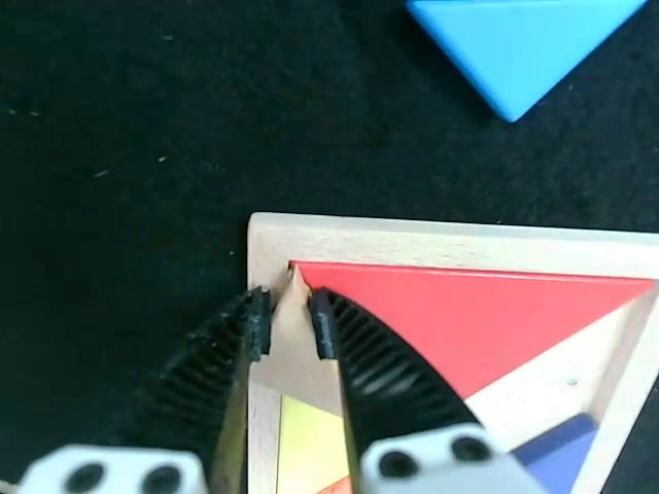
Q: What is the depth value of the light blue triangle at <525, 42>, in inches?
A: Approx. 3.8 in
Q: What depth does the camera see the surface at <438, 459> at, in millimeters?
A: Approx. 76 mm
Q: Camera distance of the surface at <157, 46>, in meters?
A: Approx. 0.104 m
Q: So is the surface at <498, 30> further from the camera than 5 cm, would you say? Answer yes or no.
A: Yes
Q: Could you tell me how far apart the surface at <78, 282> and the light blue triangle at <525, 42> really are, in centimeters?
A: Approx. 12.5 cm
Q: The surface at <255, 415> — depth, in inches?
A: Approx. 5.8 in
